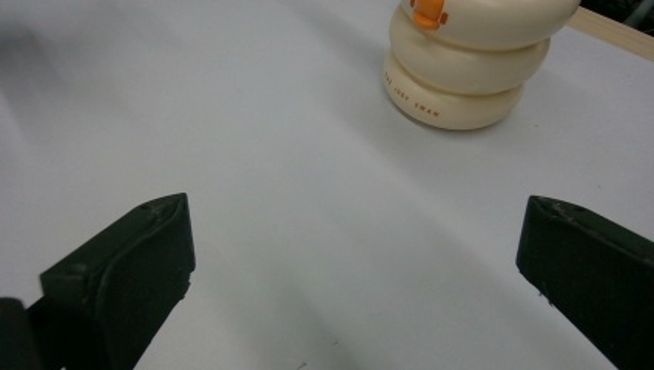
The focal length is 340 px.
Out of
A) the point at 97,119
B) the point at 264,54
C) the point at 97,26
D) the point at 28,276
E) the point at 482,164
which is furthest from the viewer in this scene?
the point at 97,26

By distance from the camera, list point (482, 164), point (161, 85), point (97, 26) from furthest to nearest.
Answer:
point (97, 26), point (161, 85), point (482, 164)

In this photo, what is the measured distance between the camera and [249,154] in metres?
0.233

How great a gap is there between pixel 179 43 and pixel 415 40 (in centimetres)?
22.0

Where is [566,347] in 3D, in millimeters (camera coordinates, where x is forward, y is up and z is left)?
(163, -80, -118)

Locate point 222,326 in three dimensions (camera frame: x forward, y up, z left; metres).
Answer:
(0.169, -0.072, 0.052)

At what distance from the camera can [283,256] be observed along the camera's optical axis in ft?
0.624

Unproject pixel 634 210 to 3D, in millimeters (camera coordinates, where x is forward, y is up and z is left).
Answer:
(207, -16, -192)

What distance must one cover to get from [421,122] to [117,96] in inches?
9.45

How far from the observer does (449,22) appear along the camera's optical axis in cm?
17.9

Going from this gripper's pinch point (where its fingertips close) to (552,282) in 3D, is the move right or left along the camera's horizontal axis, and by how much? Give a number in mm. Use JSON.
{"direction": "right", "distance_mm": 45}

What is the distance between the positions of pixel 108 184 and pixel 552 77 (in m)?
0.350

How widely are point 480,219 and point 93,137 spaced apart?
27.1 cm

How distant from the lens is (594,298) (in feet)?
0.229

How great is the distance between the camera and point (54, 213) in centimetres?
20.5

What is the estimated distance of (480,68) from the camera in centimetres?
19.6

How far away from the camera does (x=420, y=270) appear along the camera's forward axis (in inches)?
7.31

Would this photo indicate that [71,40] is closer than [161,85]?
No

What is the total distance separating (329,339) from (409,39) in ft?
0.595

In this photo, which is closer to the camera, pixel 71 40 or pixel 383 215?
pixel 383 215

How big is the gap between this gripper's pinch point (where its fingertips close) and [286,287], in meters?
0.089

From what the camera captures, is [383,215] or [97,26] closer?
[383,215]

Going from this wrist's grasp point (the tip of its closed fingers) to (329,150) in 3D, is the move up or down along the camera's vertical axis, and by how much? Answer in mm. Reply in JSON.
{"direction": "up", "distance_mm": 30}

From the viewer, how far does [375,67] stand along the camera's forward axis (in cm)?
29.0

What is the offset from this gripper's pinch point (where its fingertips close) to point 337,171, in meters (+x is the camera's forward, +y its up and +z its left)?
(0.112, 0.015, 0.002)

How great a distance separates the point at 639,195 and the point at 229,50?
328 millimetres

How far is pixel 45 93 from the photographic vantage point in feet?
0.879
